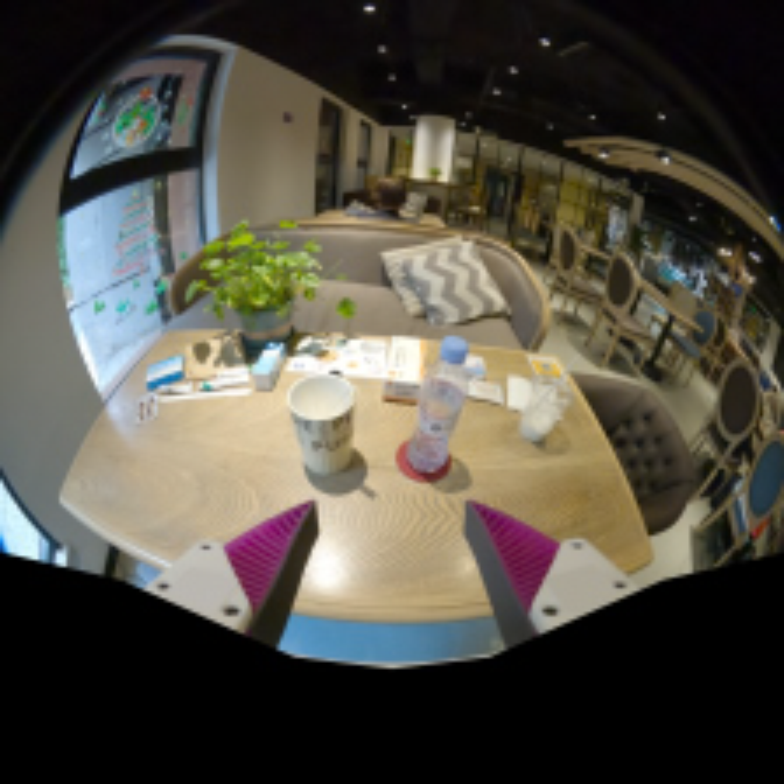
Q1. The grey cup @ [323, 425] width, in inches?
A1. 2.8 in.

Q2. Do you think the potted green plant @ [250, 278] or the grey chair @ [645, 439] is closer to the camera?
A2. The potted green plant.

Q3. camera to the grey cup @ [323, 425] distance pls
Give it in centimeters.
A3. 36.6 cm.

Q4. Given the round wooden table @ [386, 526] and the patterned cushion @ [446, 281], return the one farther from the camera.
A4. The patterned cushion.

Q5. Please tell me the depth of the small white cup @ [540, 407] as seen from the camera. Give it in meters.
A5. 0.494 m.

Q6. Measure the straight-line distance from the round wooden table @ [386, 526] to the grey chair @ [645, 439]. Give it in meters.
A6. 0.919 m.

